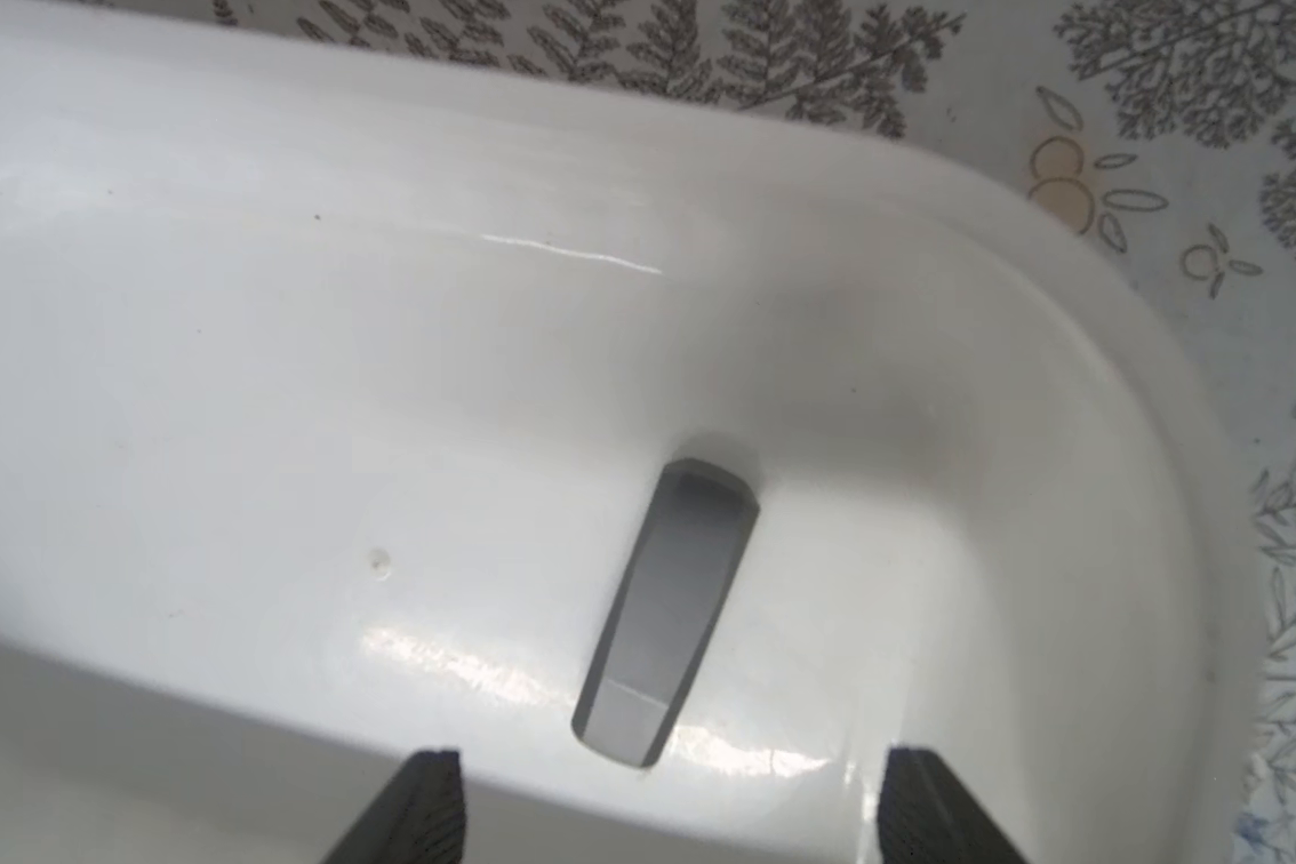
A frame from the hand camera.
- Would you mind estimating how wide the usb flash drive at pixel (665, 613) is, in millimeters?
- 19 millimeters
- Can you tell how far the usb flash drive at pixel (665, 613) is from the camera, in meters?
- 0.144 meters
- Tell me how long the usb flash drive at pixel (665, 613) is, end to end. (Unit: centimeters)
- 5.9 centimeters
